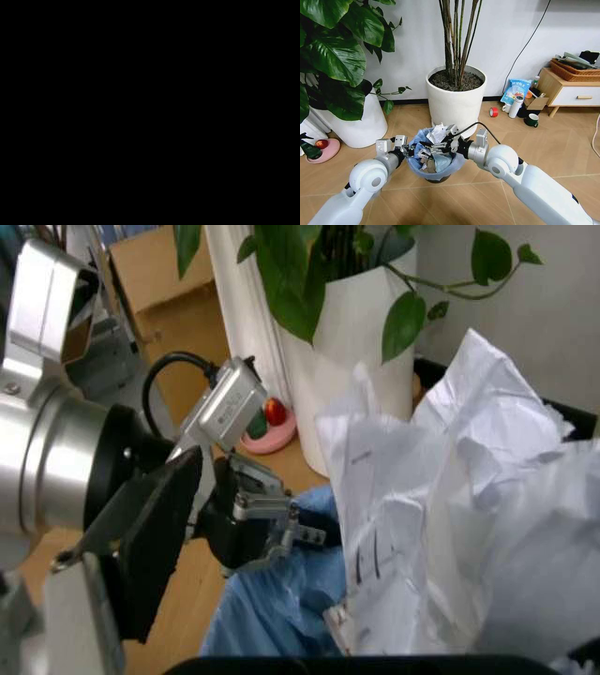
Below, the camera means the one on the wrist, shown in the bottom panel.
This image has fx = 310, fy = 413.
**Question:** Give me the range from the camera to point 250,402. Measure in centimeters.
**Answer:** 19.6

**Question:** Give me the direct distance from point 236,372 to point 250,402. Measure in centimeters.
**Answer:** 1.7

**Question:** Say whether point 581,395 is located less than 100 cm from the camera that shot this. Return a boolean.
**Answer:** true

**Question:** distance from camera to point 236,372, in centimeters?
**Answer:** 19.0

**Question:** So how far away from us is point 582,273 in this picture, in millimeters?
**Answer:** 643

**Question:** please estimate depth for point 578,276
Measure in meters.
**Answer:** 0.649

